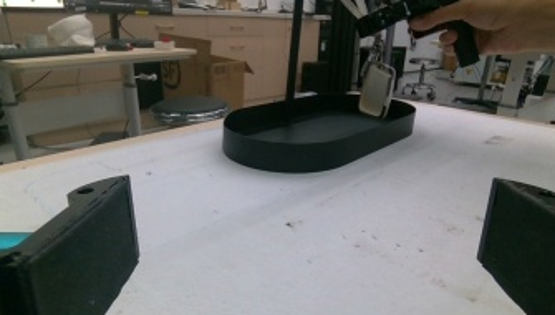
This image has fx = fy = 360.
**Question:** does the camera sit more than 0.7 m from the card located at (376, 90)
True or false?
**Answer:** False

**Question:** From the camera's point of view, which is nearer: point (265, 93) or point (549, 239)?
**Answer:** That would be point (549, 239).

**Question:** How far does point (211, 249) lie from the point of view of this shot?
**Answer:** The depth is 0.223 m.

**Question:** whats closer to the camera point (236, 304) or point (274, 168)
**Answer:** I'd say point (236, 304).

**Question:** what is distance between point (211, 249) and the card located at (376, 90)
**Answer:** Looks like 0.315 m.

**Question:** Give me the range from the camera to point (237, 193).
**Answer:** The camera is 0.300 m from point (237, 193).

